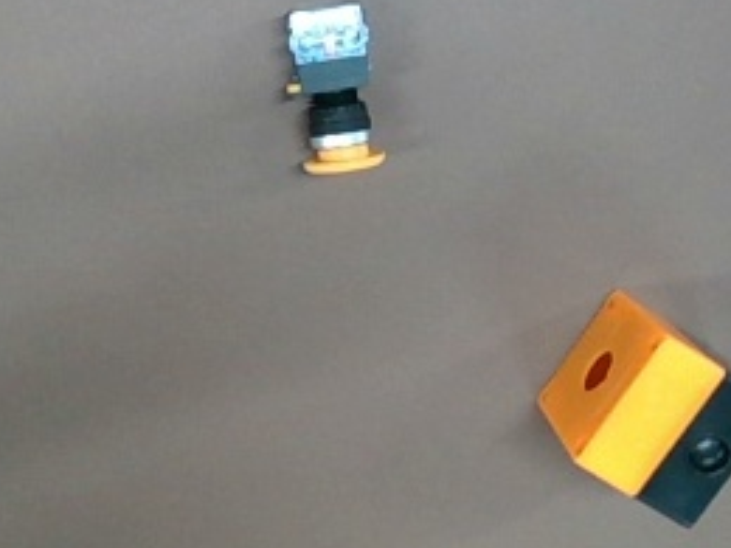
range to the spot at (380, 206): 53.8 centimetres.
point-to-point distance the spot at (29, 113)–the spot at (631, 108): 29.1 centimetres.
the spot at (175, 397) depth from viewpoint: 55.7 centimetres.
the spot at (617, 144) camera depth: 54.0 centimetres.
